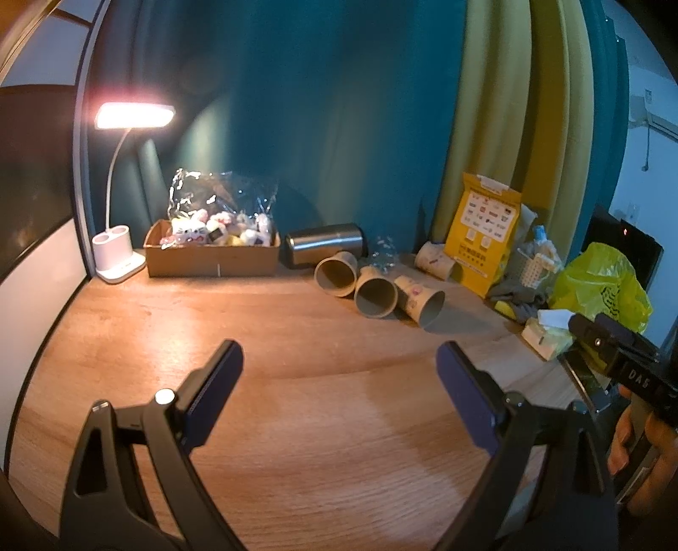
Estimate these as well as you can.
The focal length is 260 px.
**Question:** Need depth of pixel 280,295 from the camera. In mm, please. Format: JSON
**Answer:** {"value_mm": 433}

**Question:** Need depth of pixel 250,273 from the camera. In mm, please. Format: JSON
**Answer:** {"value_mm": 464}

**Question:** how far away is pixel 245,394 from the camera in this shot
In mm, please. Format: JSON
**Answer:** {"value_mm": 257}

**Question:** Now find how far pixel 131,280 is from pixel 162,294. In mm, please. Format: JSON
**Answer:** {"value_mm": 91}

